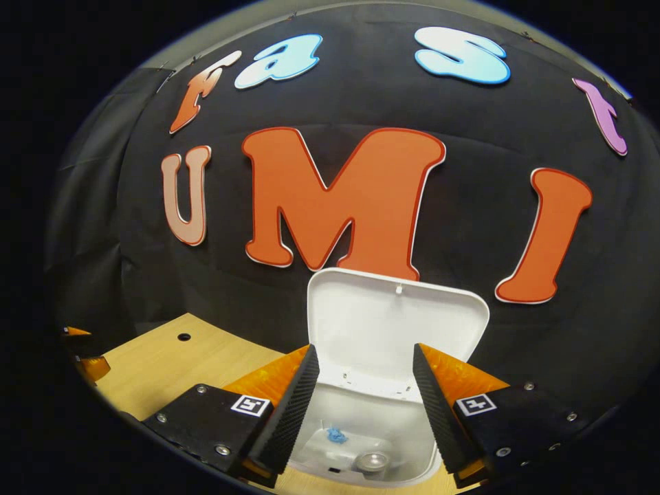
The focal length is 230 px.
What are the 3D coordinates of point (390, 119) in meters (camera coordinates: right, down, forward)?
(0.078, -0.214, 0.264)

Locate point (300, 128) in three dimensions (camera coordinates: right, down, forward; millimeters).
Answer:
(-55, -218, 312)

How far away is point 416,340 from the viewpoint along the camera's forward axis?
185mm

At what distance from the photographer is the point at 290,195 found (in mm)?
359

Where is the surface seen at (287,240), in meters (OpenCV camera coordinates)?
(-0.077, -0.014, 0.398)

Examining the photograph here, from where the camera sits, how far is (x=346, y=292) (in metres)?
0.204

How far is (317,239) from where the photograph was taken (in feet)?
1.226

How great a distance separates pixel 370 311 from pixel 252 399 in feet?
0.494

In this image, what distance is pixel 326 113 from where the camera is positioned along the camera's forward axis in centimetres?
29.0

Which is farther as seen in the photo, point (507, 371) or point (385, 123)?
point (507, 371)

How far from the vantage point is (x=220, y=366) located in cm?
49.7

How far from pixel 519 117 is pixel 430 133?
0.532 ft

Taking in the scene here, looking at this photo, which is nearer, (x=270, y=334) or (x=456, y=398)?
(x=456, y=398)

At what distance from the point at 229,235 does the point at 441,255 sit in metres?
0.420

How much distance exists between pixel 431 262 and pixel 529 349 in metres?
0.381

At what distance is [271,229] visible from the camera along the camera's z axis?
1.311 ft

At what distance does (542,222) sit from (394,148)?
0.884 ft

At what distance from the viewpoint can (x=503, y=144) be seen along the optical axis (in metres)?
0.213

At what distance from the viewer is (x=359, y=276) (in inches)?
7.54

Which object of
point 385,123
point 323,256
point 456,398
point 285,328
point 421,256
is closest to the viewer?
point 456,398

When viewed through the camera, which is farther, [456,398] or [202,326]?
[202,326]

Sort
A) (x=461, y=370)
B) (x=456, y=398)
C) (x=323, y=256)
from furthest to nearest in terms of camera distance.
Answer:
(x=323, y=256)
(x=461, y=370)
(x=456, y=398)

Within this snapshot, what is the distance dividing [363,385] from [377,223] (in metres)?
0.261
